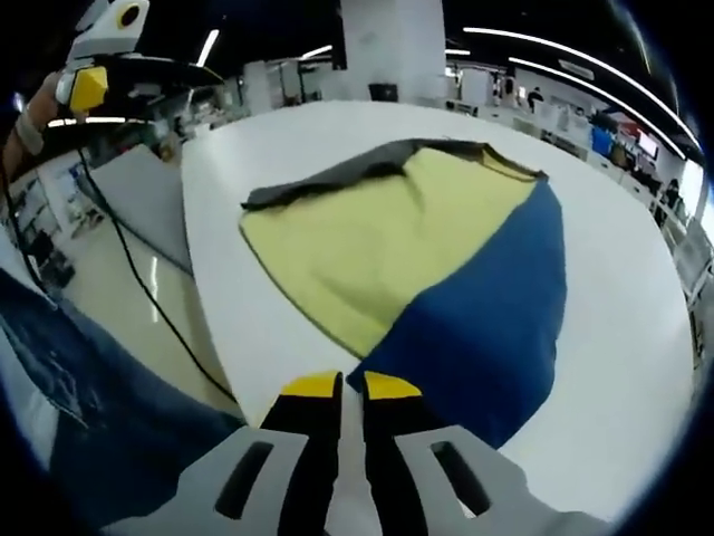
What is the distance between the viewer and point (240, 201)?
0.966ft

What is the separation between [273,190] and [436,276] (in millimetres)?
232

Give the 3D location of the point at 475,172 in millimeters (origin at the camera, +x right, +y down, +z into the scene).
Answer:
(194, -151, 313)

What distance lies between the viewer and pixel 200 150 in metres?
0.747

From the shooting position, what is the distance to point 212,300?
0.553 feet

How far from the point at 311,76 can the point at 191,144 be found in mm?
6295

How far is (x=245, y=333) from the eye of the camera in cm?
14.6

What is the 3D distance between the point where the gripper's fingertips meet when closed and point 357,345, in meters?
0.014

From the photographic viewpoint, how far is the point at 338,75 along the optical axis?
107.09 inches

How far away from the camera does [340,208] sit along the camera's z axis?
247 millimetres

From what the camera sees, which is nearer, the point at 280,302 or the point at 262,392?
the point at 262,392

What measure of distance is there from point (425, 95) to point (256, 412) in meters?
3.133

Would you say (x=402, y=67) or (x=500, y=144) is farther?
(x=402, y=67)

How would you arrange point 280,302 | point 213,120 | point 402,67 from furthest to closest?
1. point 213,120
2. point 402,67
3. point 280,302

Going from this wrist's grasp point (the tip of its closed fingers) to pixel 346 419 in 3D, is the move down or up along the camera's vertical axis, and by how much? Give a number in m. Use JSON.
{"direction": "down", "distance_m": 0.022}

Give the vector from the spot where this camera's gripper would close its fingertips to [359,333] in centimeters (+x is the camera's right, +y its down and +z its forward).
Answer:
(-0.7, -1.7, 1.1)

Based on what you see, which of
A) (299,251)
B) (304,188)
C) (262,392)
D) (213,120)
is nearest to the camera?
(262,392)

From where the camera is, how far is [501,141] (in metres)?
0.516

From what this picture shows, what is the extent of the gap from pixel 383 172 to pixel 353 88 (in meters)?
3.444

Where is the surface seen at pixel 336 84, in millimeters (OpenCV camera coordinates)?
(-231, -2734, 2728)

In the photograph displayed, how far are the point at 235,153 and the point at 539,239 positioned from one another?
66.7 cm

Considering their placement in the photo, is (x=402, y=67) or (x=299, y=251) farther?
(x=402, y=67)

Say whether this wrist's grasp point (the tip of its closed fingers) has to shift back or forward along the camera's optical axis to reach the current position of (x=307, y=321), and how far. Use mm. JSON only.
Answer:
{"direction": "forward", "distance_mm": 24}

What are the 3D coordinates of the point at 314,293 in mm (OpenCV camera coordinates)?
(-27, 17, 165)

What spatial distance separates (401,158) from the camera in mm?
309

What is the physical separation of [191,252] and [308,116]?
3.122ft

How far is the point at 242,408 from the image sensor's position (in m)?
0.108
